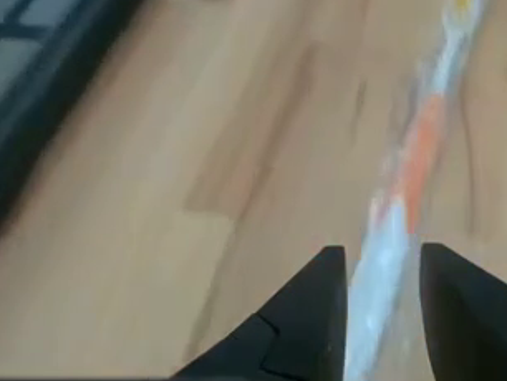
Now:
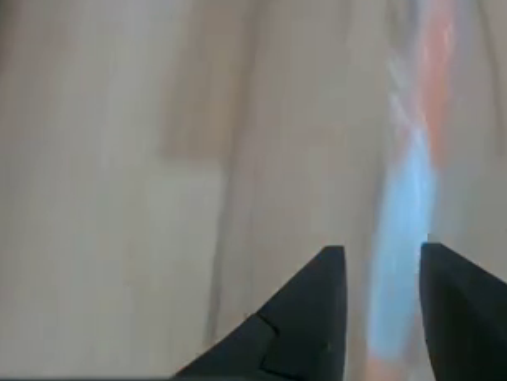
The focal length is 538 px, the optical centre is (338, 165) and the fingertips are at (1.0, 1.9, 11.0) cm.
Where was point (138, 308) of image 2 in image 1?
[131, 331]
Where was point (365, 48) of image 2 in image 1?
[369, 145]
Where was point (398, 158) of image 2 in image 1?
[380, 223]
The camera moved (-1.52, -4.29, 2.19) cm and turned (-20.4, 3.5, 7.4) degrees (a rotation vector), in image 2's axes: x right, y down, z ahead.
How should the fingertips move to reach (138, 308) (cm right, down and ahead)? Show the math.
In image 1: (131, 331)
Lens distortion: small
With the camera's turn undone = (131, 331) rotated by (20.4, -3.5, -7.4) degrees = (115, 163)
Parallax in y = 163 - 308 = -145 px
Pixels from centre = 163 - 165 = -2 px
Depth = (focal length * move down - pixels from centre * move ahead) / parallax = (538 * (-4.29) - (-2) * 2.19) / (-145) = (-2308.02 - (-4.38)) / (-145) = -2303.64 / (-145) = 15.9 cm
Right of the camera = (x - centre x) * depth / focal length = (138 - 338) * 15.9 / 538 = -5.9 cm
Down from the camera = (y - centre y) * depth / focal length = (308 - 165) * 15.9 / 538 = 4.2 cm
From the fingertips = (right, down, depth) - fingertips = (-5.9, 4.2, 15.9) - (1.0, 1.9, 11.0) = (-6.9, 2.3, 4.9) cm
Between the fingers? no
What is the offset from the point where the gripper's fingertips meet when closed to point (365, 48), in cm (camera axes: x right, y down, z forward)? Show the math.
In image 1: (369, 145)
Lens distortion: small
With the camera's turn undone = (369, 145) rotated by (20.4, -3.5, -7.4) degrees = (321, -60)
Parallax in y = -60 - 48 = -108 px
Pixels from centre = -60 - 165 = -225 px
Depth = (focal length * move down - pixels from centre * move ahead) / parallax = (538 * (-4.29) - (-225) * 2.19) / (-108) = (-2308.02 - (-492.75)) / (-108) = -1815.27 / (-108) = 16.8 cm
Right of the camera = (x - centre x) * depth / focal length = (365 - 338) * 16.8 / 538 = 0.8 cm
Down from the camera = (y - centre y) * depth / focal length = (48 - 165) * 16.8 / 538 = -3.7 cm
From the fingertips = (right, down, depth) - fingertips = (0.8, -3.7, 16.8) - (1.0, 1.9, 11.0) = (-0.2, -5.6, 5.8) cm
Between the fingers? no
